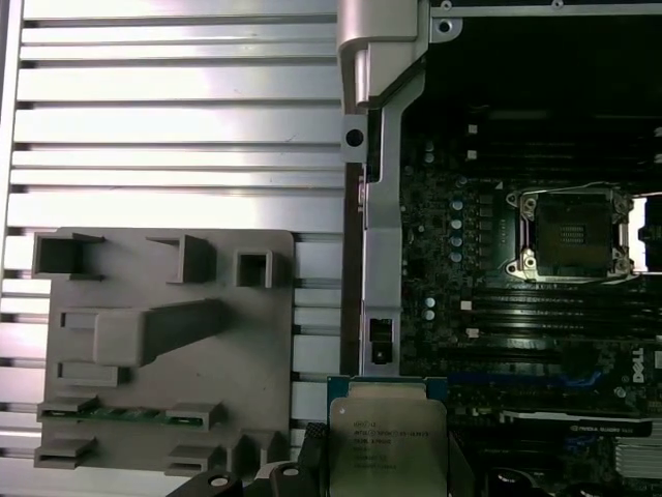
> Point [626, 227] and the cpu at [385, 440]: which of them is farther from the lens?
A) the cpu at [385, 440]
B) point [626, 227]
B) point [626, 227]
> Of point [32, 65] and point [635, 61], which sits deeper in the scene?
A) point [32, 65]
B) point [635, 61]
A) point [32, 65]
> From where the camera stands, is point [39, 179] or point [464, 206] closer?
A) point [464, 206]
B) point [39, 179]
A) point [464, 206]
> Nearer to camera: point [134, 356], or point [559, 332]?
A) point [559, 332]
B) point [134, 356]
B) point [134, 356]
